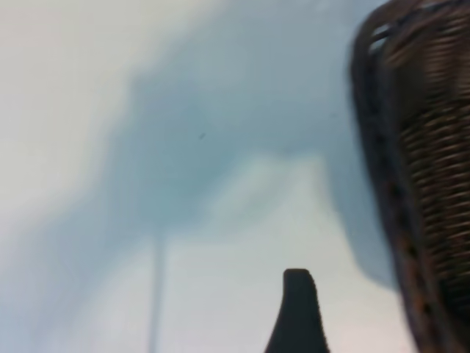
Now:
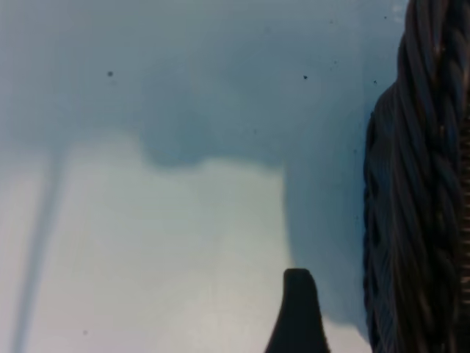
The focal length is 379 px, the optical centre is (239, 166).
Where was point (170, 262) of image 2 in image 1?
[247, 257]
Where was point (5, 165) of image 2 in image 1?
[130, 202]
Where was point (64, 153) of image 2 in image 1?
[165, 187]
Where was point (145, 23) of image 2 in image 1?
[204, 91]
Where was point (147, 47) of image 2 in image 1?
[208, 106]
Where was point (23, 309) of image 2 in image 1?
[151, 303]
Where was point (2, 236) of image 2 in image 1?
[133, 251]
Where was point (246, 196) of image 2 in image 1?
[295, 198]
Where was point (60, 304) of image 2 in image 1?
[175, 296]
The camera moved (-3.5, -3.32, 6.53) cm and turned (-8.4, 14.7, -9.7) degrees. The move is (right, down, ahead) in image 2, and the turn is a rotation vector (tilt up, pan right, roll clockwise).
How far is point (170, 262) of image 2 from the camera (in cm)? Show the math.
Same point in image 1: (247, 257)
Lens distortion: small
Without the rotation = (247, 257) rotated by (8.4, -14.7, 9.7) degrees = (138, 193)
Shift in y = 193 − 262 = -69 px
Pixels from centre = 193 − 166 = 27 px
Depth = (focal length × move down − pixels from centre × move ahead) ÷ shift = (379 × (-3.32) − 27 × 6.53) ÷ (-69) = (-1258.28 − 176.31) ÷ (-69) = -1434.59 ÷ (-69) = 20.8 cm
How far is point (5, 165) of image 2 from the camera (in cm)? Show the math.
Same point in image 1: (130, 202)
Lens distortion: small
Without the rotation = (130, 202) rotated by (8.4, -14.7, 9.7) degrees = (13, 117)
Shift in y = 117 − 165 = -48 px
Pixels from centre = 117 − 166 = -49 px
Depth = (focal length × move down − pixels from centre × move ahead) ÷ shift = (379 × (-3.32) − (-49) × 6.53) ÷ (-48) = (-1258.28 − (-319.97)) ÷ (-48) = -938.31 ÷ (-48) = 19.5 cm
